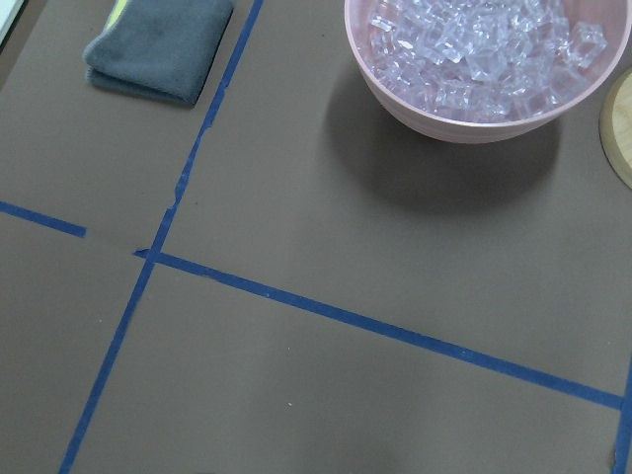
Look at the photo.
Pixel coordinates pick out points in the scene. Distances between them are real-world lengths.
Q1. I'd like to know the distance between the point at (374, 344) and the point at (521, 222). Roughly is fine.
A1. Around 6 inches.

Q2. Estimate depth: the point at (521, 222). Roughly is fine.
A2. 15 inches.

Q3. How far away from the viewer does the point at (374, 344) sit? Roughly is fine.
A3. The depth is 15 inches.

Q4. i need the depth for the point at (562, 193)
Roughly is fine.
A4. Roughly 15 inches.

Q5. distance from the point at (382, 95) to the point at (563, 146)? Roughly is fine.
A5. About 7 inches, straight-line.

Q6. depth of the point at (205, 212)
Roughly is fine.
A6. Around 16 inches.

